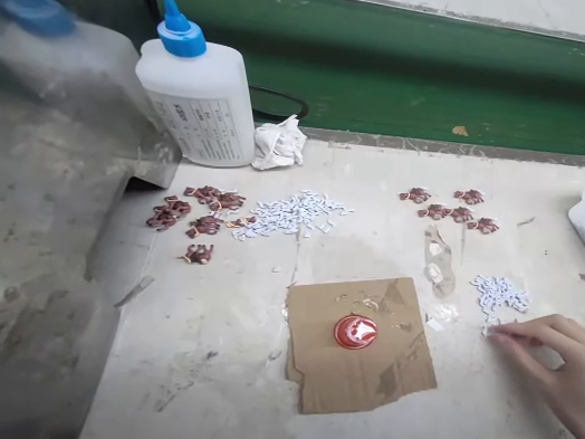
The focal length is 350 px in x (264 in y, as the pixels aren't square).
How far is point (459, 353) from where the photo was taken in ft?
1.00

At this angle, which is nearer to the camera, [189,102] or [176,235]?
[189,102]

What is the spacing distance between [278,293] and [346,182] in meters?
0.18

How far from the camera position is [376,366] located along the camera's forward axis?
297 millimetres

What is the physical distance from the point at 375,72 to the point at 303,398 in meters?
0.54

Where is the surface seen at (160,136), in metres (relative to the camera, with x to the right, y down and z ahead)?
(-0.114, -0.098, 0.344)

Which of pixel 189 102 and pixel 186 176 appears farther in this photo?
pixel 186 176

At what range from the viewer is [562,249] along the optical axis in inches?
14.43

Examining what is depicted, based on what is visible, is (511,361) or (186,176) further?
(186,176)

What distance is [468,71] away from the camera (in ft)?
1.74

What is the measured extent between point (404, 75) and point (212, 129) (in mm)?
354

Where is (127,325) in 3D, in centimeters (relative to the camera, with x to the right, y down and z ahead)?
(-13.4, 11.8, 32.2)

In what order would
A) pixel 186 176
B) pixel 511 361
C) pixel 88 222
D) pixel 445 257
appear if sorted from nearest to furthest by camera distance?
pixel 88 222 < pixel 511 361 < pixel 445 257 < pixel 186 176

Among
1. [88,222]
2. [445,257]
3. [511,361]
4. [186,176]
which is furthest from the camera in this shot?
[186,176]

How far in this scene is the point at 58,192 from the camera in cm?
21.8

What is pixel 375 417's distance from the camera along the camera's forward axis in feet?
0.91

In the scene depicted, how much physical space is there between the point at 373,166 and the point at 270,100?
15.5cm

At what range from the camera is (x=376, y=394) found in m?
0.29

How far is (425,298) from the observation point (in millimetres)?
332

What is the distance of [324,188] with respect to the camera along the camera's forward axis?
0.39 metres

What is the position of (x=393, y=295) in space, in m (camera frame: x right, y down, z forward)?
(0.102, 0.100, 0.332)

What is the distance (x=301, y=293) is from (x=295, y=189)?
0.15 metres

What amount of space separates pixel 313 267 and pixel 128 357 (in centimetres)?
17.8
